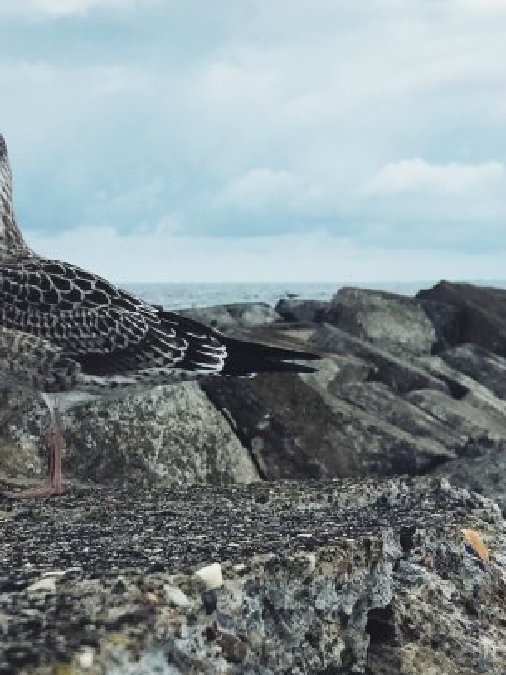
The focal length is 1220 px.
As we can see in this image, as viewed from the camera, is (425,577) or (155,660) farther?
(425,577)

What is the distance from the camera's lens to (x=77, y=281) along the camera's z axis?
6.89m

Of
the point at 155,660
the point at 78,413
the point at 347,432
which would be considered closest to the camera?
the point at 155,660

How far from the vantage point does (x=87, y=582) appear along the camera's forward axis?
3.15 metres

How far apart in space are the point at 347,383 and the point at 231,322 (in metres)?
6.08

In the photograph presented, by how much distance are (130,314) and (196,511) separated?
74.6 inches

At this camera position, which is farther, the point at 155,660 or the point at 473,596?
the point at 473,596

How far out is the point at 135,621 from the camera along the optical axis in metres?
2.77

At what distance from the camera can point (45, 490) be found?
6.49 meters

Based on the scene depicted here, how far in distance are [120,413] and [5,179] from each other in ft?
7.18

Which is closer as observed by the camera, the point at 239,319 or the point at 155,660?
the point at 155,660

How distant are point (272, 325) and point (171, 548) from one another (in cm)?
1422

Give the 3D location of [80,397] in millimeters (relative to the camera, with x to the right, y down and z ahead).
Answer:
(-989, 342, 6986)

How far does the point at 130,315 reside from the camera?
6.95 meters

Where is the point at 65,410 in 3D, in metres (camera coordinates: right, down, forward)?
(-1.21, 0.47, 7.84)

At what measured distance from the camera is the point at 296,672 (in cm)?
316

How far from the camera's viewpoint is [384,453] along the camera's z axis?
10.6m

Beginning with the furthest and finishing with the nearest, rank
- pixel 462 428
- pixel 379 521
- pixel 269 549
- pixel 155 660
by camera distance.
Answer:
pixel 462 428 > pixel 379 521 > pixel 269 549 > pixel 155 660

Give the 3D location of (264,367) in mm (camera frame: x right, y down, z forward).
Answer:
(67, 175, 7199)

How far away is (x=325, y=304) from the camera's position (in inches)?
965

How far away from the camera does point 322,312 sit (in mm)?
22785

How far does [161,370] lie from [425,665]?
11.9 feet

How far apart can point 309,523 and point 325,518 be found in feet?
1.39
